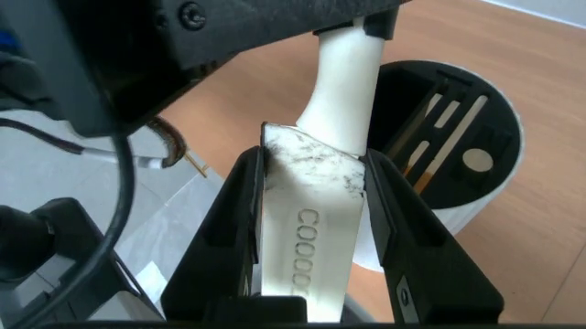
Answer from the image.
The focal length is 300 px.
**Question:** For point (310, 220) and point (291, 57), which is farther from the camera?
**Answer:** Point (291, 57)

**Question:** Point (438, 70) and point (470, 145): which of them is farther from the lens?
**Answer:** Point (438, 70)

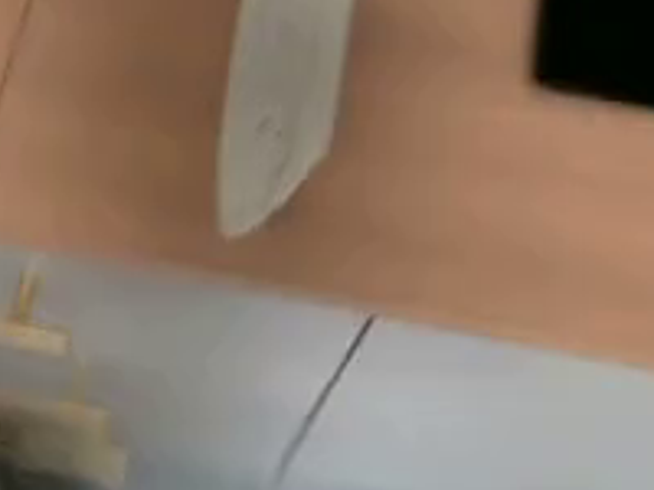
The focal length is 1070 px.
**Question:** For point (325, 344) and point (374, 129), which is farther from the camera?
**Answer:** Point (325, 344)

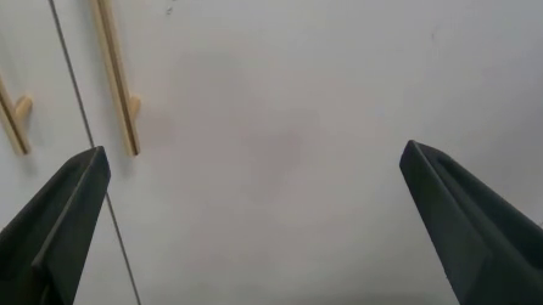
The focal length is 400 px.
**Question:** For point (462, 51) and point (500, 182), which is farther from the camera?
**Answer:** Point (500, 182)

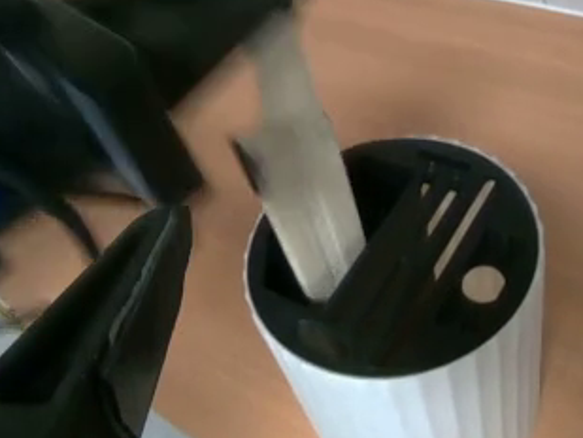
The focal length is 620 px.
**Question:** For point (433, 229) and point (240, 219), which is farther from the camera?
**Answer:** Point (240, 219)

